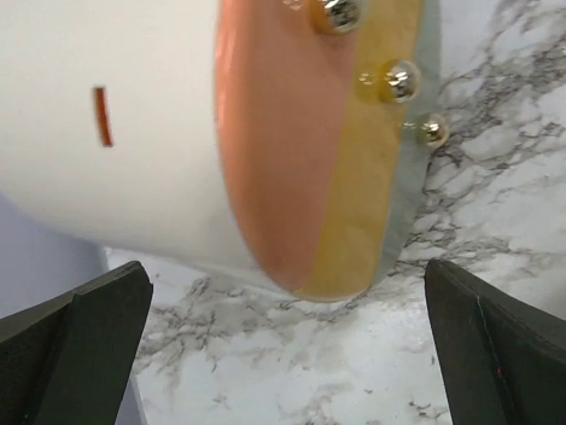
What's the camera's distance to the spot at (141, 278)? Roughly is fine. 6 inches
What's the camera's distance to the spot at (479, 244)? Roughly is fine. 13 inches
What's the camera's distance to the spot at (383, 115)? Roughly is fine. 10 inches
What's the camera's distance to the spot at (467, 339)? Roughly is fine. 4 inches
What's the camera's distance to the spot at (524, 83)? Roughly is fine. 13 inches
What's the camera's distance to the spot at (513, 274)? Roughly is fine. 13 inches
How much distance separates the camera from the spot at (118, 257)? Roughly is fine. 20 inches
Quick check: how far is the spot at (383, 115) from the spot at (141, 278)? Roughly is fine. 6 inches
